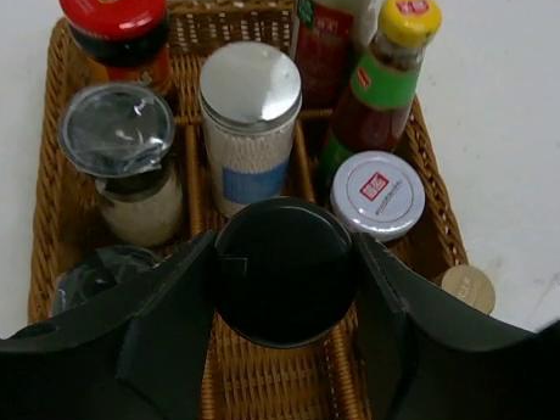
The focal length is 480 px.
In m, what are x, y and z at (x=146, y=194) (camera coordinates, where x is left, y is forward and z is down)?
(0.084, 0.304, -0.010)

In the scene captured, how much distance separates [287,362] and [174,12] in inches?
12.03

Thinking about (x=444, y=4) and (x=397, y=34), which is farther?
(x=444, y=4)

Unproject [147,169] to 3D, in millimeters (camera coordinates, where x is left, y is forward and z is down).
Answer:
(72, 263, -22)

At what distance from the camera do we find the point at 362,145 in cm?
32.4

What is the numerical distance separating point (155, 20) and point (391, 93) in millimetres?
159

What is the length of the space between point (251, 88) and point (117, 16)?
106 millimetres

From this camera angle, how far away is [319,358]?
0.354 meters

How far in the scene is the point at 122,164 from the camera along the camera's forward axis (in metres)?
0.260

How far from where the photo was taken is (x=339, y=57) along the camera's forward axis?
0.331 m

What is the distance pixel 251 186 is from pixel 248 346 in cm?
11.9

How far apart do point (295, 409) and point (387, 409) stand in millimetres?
268

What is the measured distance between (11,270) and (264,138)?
23.3cm

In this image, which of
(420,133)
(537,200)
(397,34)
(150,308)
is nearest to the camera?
(150,308)

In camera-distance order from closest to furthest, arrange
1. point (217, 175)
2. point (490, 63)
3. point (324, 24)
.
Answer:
point (324, 24) < point (217, 175) < point (490, 63)

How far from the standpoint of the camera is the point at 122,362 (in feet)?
0.231

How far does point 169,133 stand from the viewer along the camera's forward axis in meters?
0.273

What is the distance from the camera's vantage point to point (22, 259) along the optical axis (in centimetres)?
37.3

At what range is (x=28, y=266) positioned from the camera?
0.371 meters

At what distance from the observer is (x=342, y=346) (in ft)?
1.007

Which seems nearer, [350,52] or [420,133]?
[350,52]

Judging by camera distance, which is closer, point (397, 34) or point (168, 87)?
point (397, 34)

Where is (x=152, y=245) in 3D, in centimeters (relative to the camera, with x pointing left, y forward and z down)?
(9.7, 37.0, 2.7)
